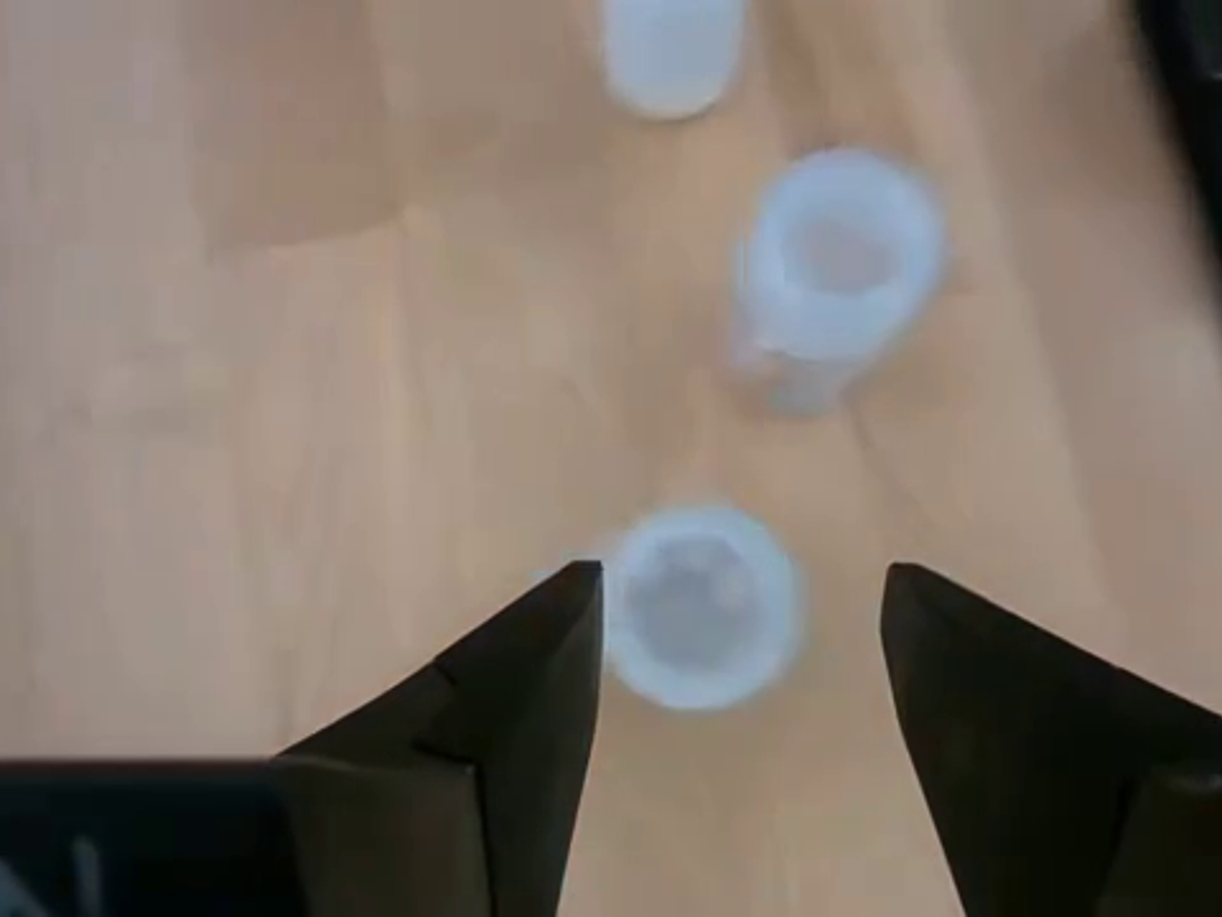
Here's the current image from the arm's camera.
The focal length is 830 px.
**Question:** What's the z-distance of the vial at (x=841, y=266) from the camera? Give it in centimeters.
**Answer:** Somewhere near 13 cm.

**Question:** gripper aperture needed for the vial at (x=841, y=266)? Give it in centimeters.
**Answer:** roughly 3 cm

